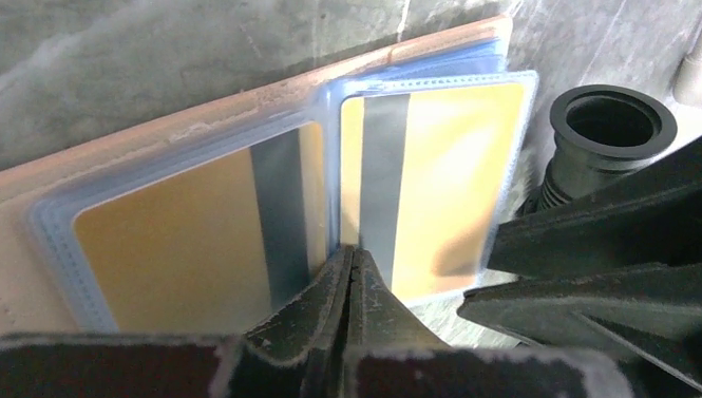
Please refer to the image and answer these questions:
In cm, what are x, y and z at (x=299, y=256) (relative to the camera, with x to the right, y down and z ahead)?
(-1.4, 1.6, 12.5)

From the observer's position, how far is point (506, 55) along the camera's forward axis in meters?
0.175

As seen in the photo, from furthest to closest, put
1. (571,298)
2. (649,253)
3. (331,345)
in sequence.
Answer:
(649,253), (571,298), (331,345)

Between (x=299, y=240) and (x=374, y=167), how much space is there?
30 mm

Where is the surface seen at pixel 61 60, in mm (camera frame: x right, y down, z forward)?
(-46, -22, 75)

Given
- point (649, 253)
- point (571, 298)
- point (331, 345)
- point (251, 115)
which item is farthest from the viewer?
point (649, 253)

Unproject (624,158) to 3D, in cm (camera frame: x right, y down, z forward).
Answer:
(12.2, -1.8, 19.6)

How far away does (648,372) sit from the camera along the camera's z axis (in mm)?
154

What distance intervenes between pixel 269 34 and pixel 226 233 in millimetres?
45

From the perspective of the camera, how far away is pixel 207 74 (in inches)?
3.68

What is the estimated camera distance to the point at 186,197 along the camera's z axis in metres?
0.095

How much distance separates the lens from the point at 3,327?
0.084 metres

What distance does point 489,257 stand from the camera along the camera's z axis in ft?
0.555

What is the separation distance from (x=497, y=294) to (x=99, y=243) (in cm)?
11.6

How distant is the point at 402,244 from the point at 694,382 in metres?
0.102

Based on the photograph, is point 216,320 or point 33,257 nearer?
point 33,257

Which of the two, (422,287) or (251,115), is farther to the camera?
(422,287)

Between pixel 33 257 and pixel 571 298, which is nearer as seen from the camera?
pixel 33 257

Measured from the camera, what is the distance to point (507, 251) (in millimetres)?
167

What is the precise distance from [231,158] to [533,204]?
213 mm

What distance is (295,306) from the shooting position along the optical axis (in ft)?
0.312

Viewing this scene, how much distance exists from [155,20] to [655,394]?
0.185 metres

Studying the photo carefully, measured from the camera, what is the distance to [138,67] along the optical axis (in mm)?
84
